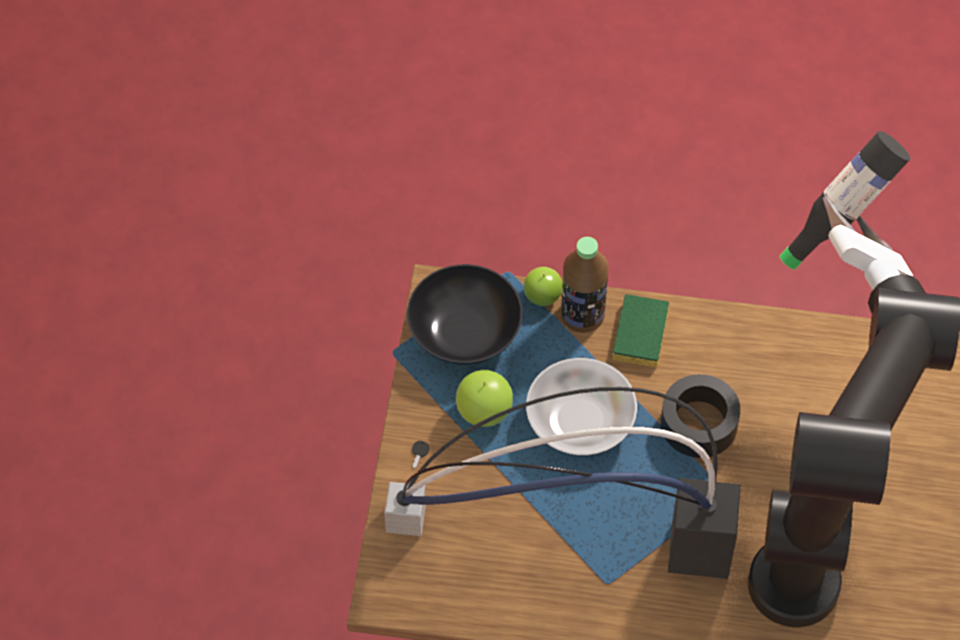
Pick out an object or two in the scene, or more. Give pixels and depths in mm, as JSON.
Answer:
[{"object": "sponge", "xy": [641, 330], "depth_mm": 3576}]

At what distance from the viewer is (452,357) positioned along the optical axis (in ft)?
11.694

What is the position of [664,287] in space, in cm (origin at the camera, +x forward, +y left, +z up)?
(449.9, -35.0, 6.2)

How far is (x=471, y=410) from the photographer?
136.36 inches

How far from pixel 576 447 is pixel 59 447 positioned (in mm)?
1236

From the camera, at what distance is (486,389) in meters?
3.460

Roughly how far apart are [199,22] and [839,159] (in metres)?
1.324

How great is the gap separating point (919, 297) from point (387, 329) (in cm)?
152.1

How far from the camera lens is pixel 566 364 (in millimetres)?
3525

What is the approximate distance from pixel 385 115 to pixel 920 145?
3.474 feet

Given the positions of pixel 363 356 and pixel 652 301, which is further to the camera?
pixel 363 356

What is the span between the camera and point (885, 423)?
2.844 metres

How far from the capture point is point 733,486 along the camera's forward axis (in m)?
3.302

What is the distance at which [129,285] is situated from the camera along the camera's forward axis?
450.4 centimetres

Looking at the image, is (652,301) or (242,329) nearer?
(652,301)

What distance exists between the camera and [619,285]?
450.2cm

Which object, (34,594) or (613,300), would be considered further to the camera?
(34,594)

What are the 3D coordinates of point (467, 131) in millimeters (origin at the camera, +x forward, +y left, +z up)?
(4690, 25, 373)
